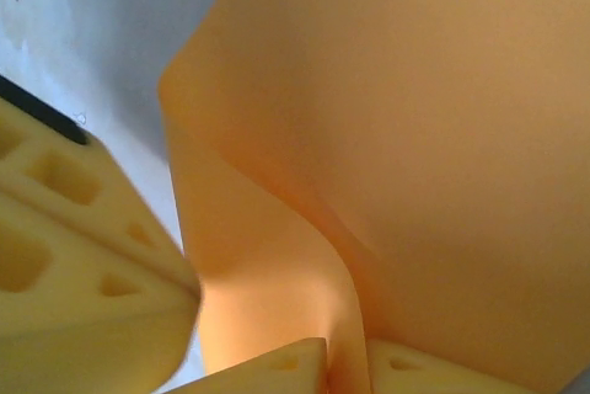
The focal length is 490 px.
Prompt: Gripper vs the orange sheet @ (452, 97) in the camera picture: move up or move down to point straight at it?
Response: The gripper, to aim squarely at the orange sheet @ (452, 97), must move in the image up.

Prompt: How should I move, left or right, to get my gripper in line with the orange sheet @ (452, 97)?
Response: From the hand's current position, the orange sheet @ (452, 97) is to the right.

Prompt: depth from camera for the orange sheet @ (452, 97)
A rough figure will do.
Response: The distance between the lens and the orange sheet @ (452, 97) is 8 centimetres.

